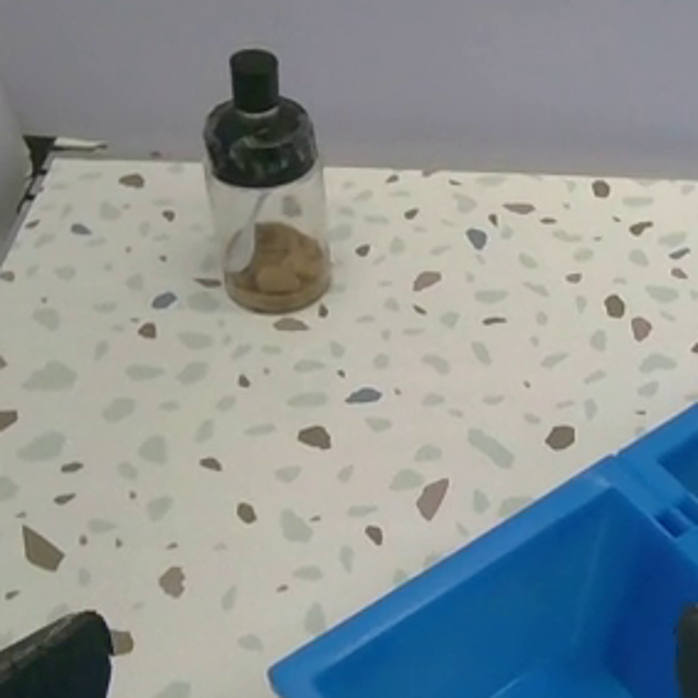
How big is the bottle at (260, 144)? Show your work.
Actual size ≈ 14.5 cm
Edges: (250, 49), (279, 311)
Apparent size = √((279 - 250)² + (311 - 49)²) = 264 px
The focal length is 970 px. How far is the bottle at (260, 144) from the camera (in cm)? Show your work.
Depth = focal length · actual size / apparent size = 970 · 14.5 / 264 = 53.3 cm
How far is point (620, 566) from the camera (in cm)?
37.5
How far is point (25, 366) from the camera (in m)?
0.539
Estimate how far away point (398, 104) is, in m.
0.666
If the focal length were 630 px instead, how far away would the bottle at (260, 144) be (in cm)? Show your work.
Depth = focal length · actual size / apparent size = 630 · 14.5 / 264 = 34.6 cm
